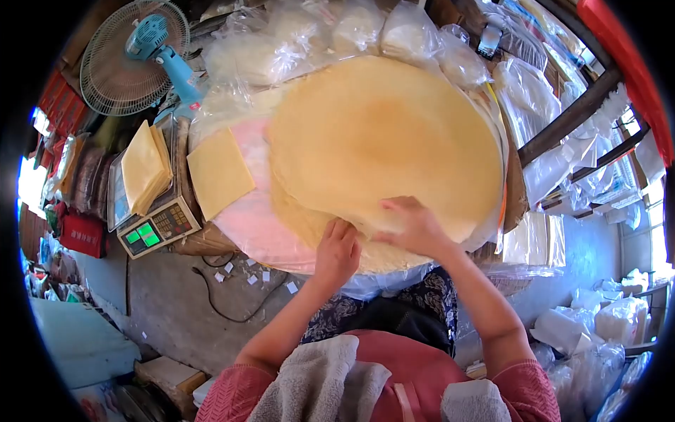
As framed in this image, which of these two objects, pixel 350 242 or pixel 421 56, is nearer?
pixel 350 242

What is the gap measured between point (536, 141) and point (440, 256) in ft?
1.423

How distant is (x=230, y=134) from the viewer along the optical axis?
1.499ft

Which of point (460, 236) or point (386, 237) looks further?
point (460, 236)

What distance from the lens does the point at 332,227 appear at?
1.241ft

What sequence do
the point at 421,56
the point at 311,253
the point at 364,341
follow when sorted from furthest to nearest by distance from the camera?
the point at 421,56
the point at 311,253
the point at 364,341

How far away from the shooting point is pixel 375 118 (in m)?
0.483

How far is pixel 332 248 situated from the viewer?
0.352 metres

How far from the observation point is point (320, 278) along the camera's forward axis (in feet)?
1.136

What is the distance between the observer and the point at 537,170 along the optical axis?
1.265ft

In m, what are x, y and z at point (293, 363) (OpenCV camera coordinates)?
(-0.059, 0.191, 0.222)

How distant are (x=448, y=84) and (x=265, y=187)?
0.604 meters

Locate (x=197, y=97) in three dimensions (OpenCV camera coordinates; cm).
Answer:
(-43.0, -34.3, 49.2)

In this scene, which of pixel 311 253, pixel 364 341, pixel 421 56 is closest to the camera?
pixel 364 341

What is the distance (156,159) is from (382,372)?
56.9cm

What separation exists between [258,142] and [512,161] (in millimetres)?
626

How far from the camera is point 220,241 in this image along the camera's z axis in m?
0.463

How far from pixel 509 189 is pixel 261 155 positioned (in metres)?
0.609

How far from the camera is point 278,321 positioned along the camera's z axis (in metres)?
0.313

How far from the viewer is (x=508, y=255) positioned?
51.1 cm

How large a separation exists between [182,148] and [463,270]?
0.660m

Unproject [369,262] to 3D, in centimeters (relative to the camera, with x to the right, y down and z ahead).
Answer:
(6.2, 10.0, 41.8)

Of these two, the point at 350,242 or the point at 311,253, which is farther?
the point at 311,253
